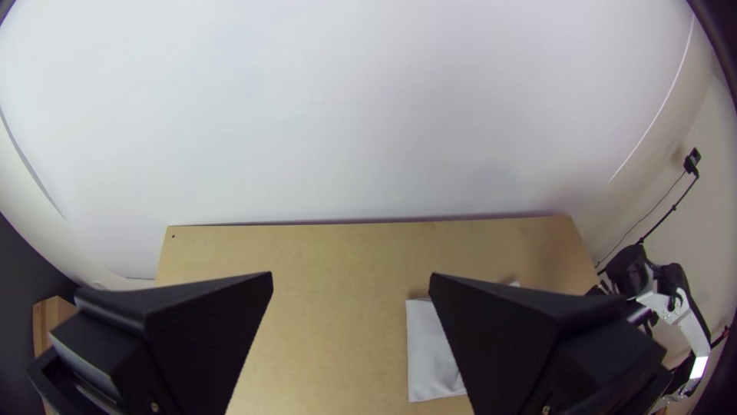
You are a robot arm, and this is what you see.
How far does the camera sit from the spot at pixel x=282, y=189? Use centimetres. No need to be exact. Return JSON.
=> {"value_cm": 47}
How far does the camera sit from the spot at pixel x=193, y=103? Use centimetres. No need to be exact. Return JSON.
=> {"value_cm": 29}
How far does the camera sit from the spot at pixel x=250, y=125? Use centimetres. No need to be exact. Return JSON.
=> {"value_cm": 35}
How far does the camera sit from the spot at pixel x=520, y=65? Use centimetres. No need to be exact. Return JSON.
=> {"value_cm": 31}
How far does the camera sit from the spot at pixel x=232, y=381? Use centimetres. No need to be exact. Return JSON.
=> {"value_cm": 7}
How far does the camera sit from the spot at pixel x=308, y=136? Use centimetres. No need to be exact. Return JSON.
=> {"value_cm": 38}
